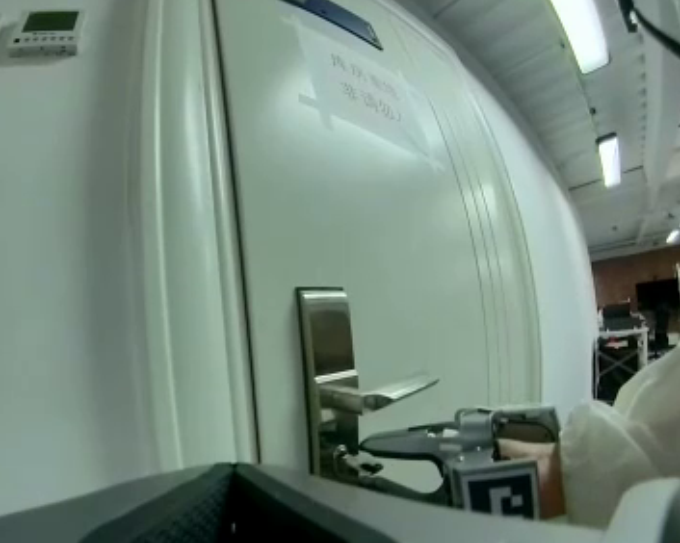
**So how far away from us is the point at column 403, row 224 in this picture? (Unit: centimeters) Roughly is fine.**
The camera is 49 cm from the point at column 403, row 224.

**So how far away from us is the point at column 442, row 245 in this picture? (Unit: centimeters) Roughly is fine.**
The camera is 57 cm from the point at column 442, row 245.

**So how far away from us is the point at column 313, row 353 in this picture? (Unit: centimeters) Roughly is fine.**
The camera is 30 cm from the point at column 313, row 353.

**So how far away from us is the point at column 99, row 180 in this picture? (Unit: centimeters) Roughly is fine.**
The camera is 20 cm from the point at column 99, row 180.

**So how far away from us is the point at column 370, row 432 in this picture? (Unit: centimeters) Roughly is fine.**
The camera is 35 cm from the point at column 370, row 432.

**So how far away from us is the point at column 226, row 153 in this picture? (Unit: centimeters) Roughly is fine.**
The camera is 30 cm from the point at column 226, row 153.

